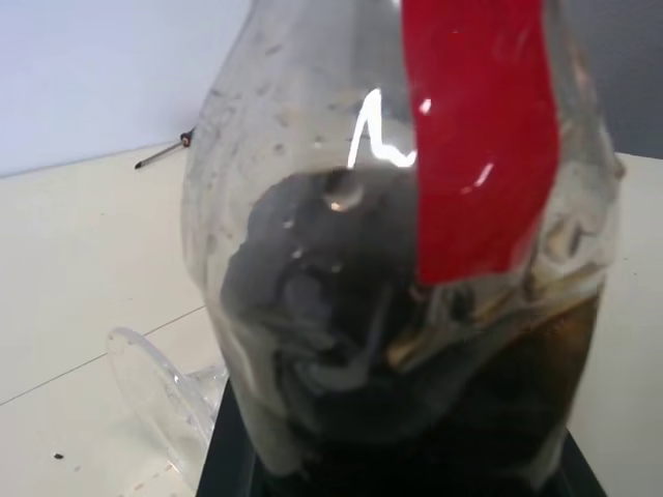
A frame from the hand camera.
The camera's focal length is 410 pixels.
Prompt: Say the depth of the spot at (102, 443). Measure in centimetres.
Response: Around 16.4 centimetres.

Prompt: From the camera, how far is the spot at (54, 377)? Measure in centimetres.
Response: Around 19.5 centimetres.

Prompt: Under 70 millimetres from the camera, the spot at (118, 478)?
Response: No.

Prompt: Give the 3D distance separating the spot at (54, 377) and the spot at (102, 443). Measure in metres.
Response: Around 0.054 metres.

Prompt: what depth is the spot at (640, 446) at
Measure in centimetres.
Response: Around 15.6 centimetres.

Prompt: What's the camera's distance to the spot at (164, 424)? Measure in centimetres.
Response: Around 17.0 centimetres.

